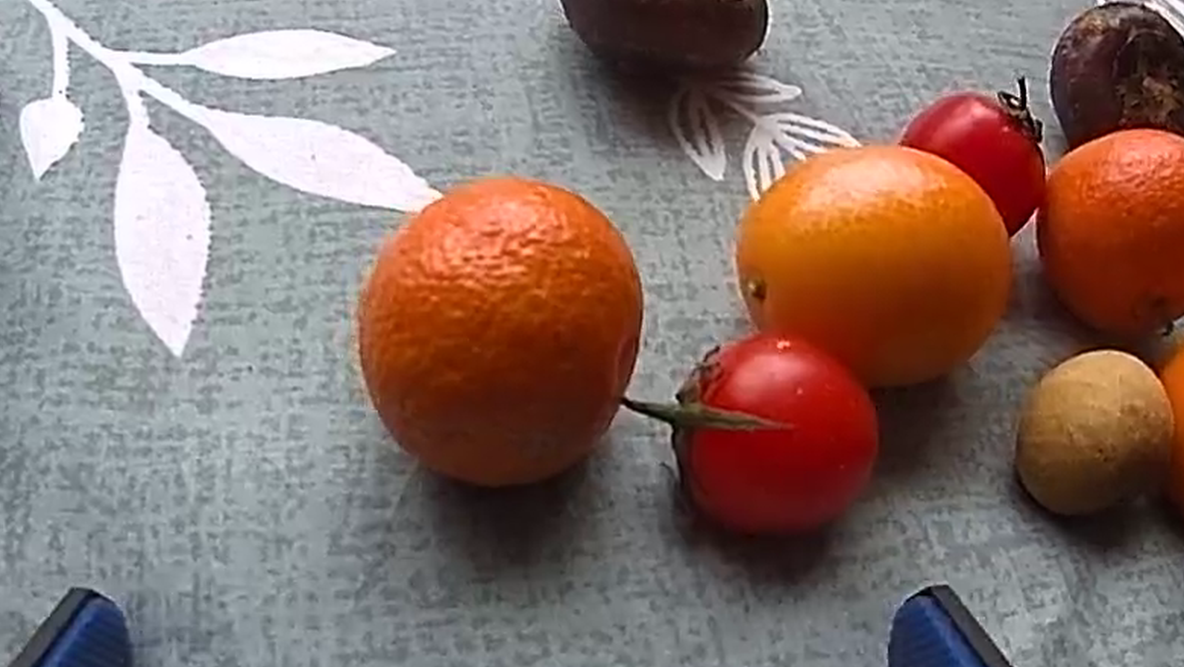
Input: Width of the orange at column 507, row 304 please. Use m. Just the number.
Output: 0.035
